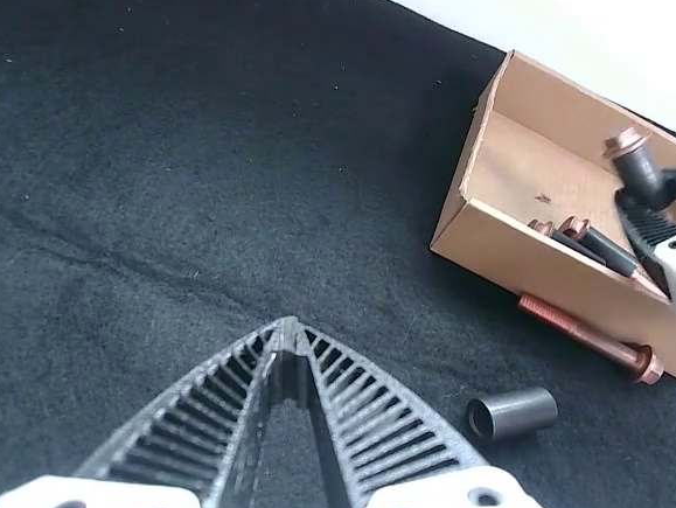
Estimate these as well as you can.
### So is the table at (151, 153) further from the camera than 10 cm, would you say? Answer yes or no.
Yes.

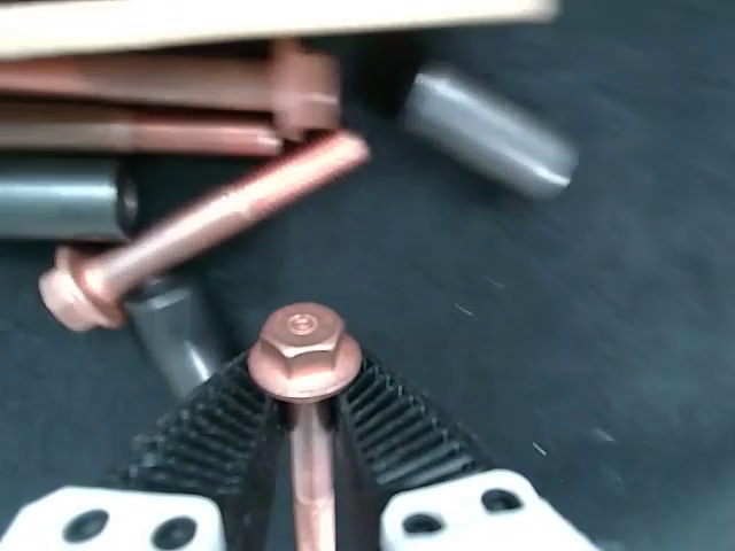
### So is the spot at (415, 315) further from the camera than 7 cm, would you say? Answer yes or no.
Yes.

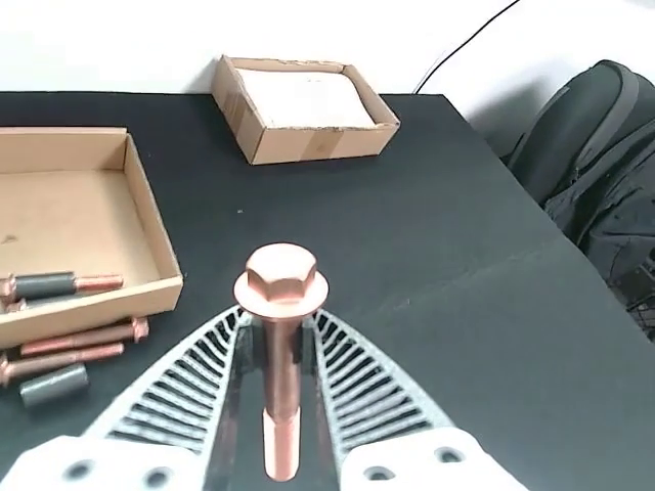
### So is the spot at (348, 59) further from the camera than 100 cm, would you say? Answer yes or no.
No.

